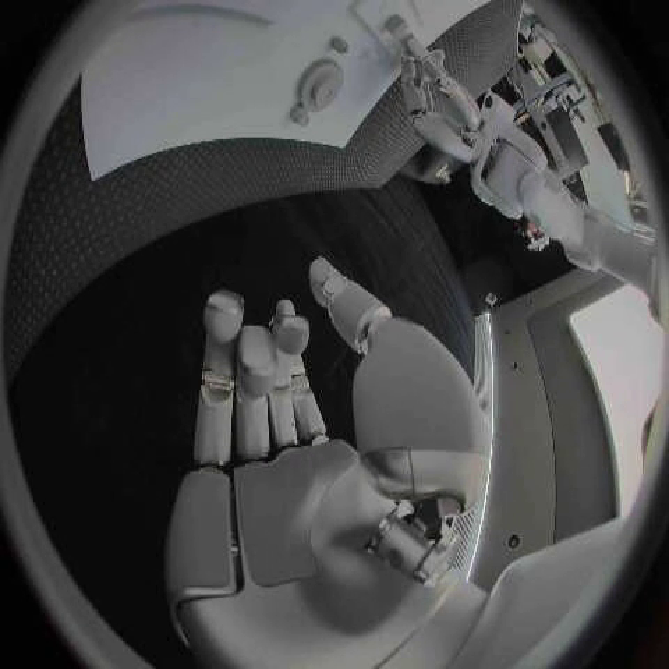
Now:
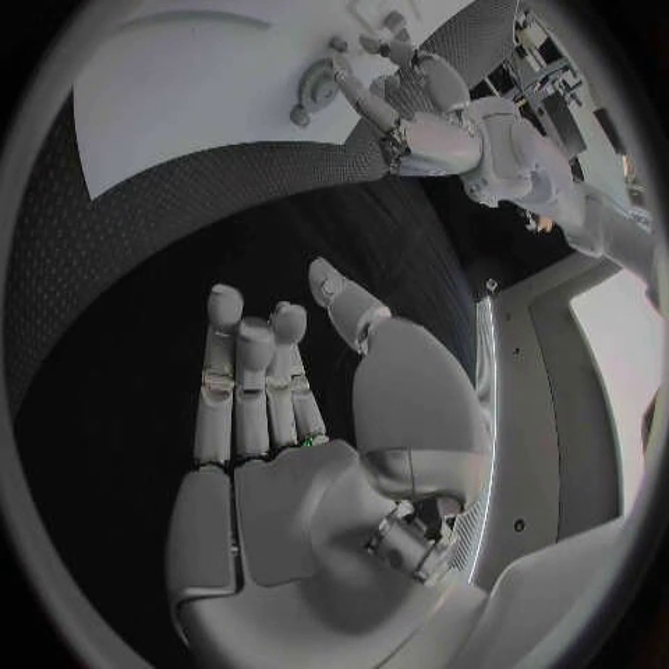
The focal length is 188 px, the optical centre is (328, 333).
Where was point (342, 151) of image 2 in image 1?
[342, 154]
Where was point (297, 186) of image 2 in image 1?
[297, 186]
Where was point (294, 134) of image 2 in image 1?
[294, 133]
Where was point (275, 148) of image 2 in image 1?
[275, 146]
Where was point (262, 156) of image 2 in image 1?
[262, 153]
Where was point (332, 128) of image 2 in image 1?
[332, 130]
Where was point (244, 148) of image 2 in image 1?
[244, 143]
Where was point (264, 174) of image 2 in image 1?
[263, 171]
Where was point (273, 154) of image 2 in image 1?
[273, 151]
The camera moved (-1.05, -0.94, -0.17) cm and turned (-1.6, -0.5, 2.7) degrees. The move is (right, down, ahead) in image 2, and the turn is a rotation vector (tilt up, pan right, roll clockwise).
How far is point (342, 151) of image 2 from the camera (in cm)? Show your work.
Same point in image 1: (342, 154)
Lens distortion: small
With the camera's turn undone = (342, 154) rotated by (1.6, 0.5, -2.7) degrees = (335, 143)
Parallax in y = 143 - 151 = -8 px, too small to triangulate
Depth by eye ≈ 33.6 cm
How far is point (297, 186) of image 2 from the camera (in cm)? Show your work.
Same point in image 1: (297, 186)
Lens distortion: too large to triangulate
Depth by eye ≈ 34.6 cm
